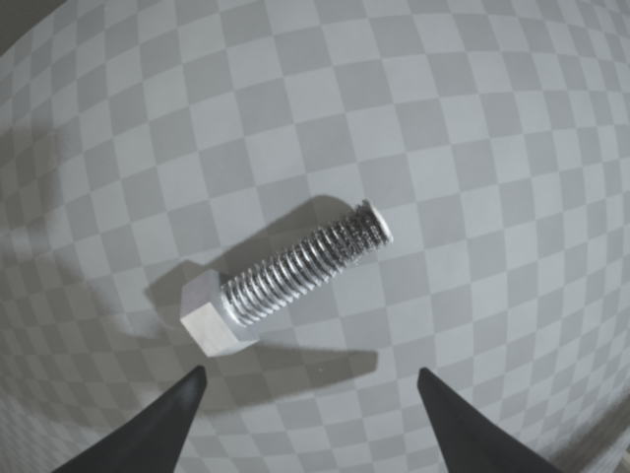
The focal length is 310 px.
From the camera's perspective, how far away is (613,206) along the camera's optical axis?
10.1 cm

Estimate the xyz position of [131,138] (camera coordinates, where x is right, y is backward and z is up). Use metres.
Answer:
(-0.069, -0.098, 0.037)

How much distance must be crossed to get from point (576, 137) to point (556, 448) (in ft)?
0.659

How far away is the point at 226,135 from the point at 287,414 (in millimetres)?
114

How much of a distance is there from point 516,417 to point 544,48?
0.182 meters

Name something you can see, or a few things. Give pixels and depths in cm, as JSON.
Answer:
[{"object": "bolt", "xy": [274, 282], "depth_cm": 8.7}]

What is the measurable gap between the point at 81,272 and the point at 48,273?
2.5 cm

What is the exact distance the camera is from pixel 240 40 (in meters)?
0.092

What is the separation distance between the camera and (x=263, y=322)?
4.30 inches

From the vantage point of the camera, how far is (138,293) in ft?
0.354

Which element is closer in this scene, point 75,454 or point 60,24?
point 60,24

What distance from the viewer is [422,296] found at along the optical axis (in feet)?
0.352

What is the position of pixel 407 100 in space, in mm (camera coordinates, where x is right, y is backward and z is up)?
(32, -95, 47)

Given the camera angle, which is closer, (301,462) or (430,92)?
(430,92)

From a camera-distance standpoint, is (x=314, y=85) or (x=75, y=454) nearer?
(x=314, y=85)

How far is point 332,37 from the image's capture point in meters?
0.092

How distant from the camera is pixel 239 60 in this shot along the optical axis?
93mm

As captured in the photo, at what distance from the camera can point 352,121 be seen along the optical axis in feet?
0.318
